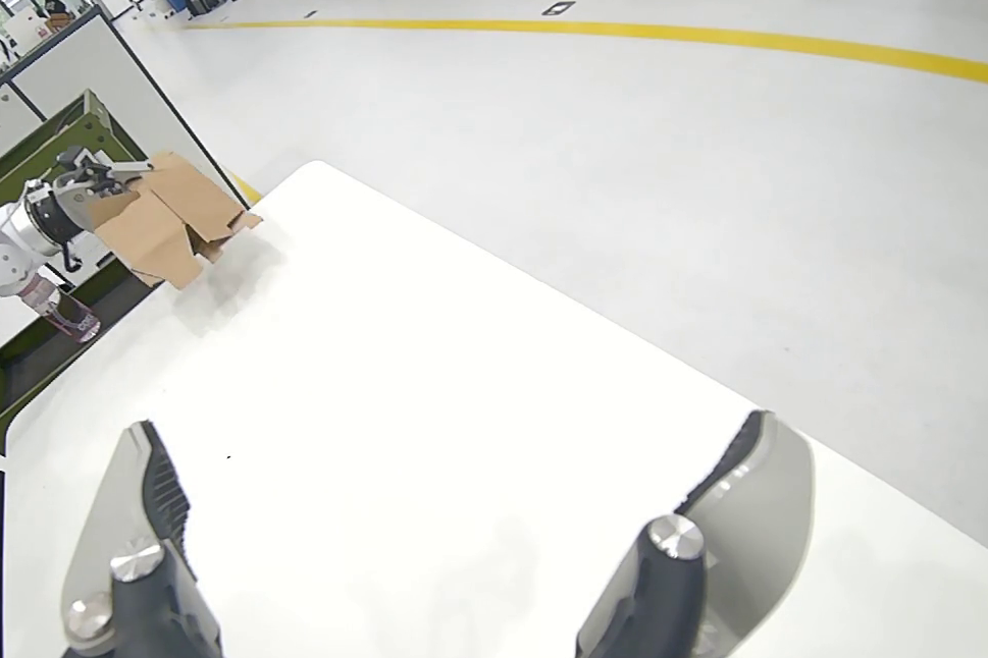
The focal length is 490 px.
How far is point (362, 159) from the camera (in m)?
1.98
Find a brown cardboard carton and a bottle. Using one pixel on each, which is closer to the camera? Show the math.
Brown cardboard carton: pixel (172, 215), depth ~ 55.5 cm
Bottle: pixel (41, 293), depth ~ 64.4 cm
Comparison: 55.5 < 64.4
Answer: brown cardboard carton
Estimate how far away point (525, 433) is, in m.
0.34
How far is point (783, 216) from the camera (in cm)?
108.1
